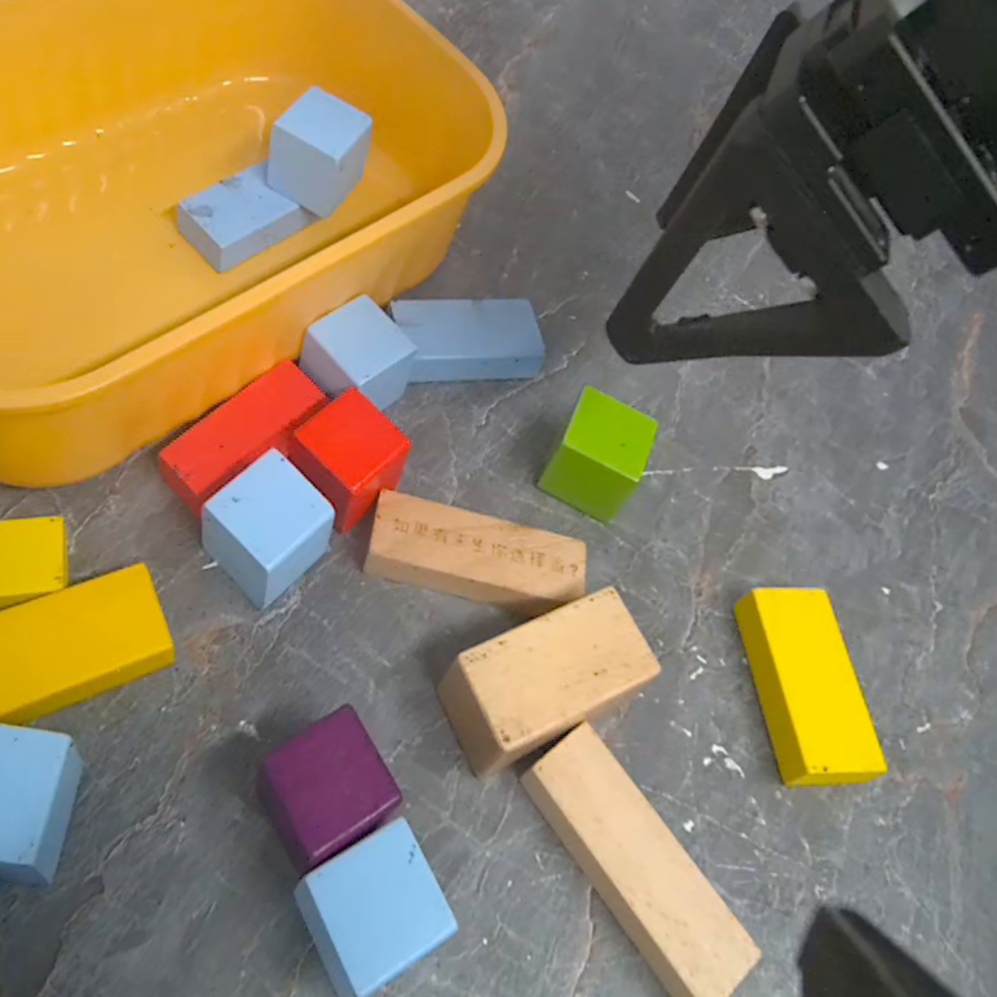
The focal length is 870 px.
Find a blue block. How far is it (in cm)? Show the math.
Location: (371, 900)
Endpoints: (316, 941), (436, 881)
Size in the image = √((436 − 316)² + (941 − 881)²) = 134 px
True size ≈ 3.3 cm
Depth = focal length × true size / size in the image = 870 × 3.3 / 134 = 21.4 cm
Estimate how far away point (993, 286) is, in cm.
44.9
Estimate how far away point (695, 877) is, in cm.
25.2
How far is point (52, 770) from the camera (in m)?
0.22
